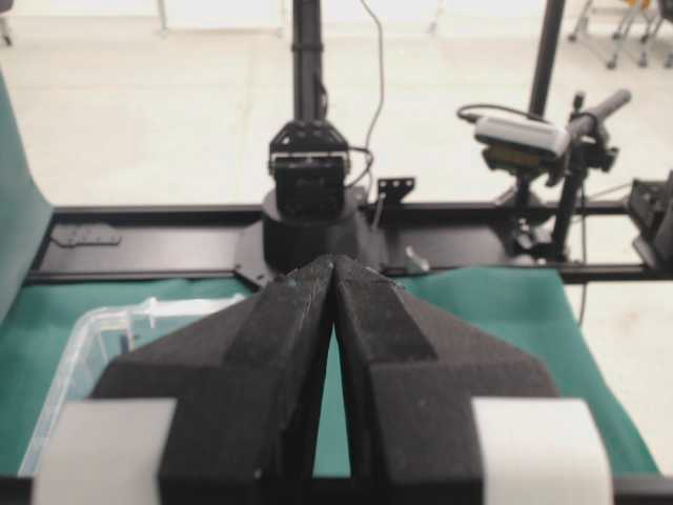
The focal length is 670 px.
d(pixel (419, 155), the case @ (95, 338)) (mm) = 1949
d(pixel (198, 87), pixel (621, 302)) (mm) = 1862
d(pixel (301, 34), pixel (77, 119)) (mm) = 2011
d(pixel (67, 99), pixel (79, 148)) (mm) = 457
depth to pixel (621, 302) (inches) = 68
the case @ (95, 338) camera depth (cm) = 55
